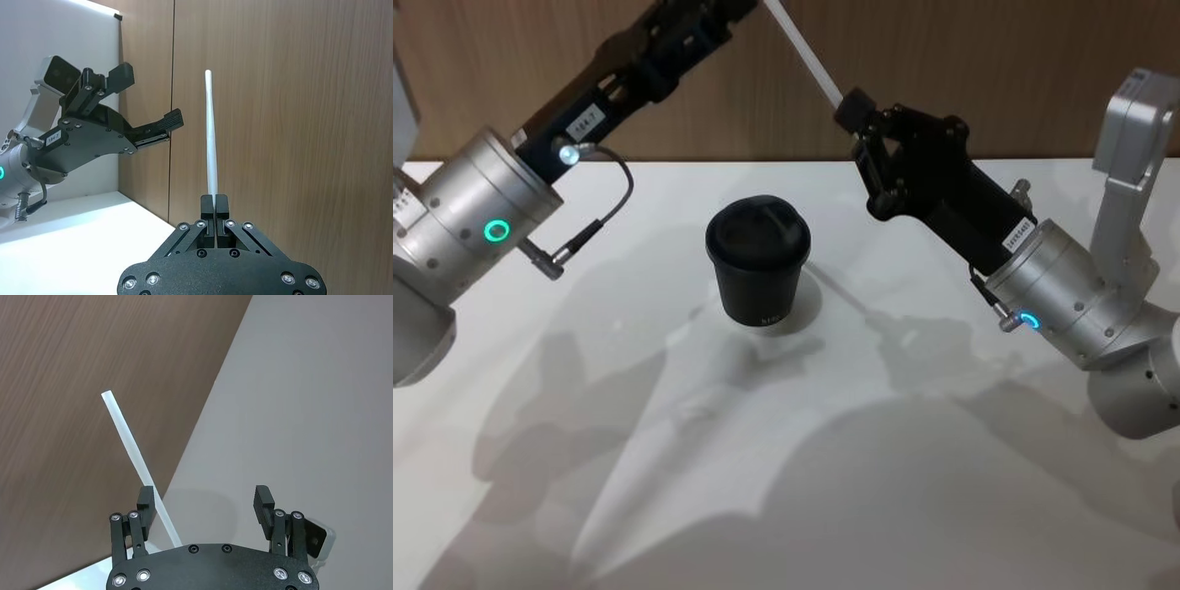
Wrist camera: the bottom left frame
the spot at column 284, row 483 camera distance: 708mm
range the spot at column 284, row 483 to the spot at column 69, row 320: 640mm
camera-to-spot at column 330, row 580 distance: 631mm
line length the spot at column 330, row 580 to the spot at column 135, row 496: 558mm
